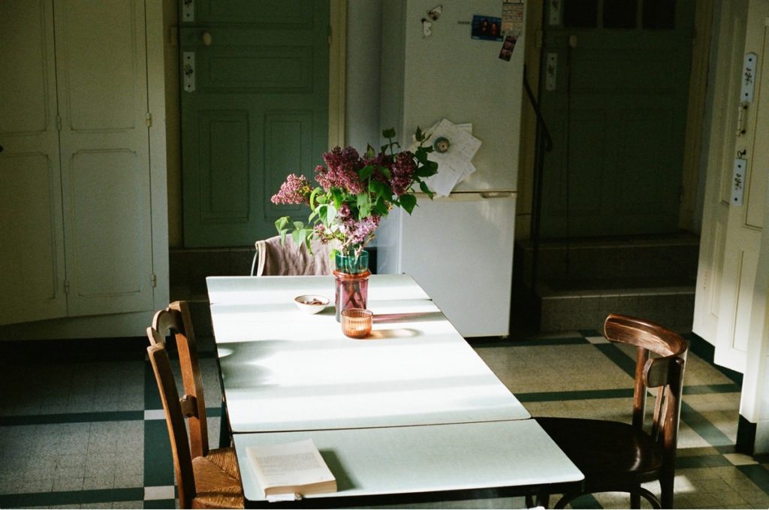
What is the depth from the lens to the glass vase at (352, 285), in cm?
302.7
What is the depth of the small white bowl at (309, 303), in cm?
316.0
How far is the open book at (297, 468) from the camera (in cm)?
206.6
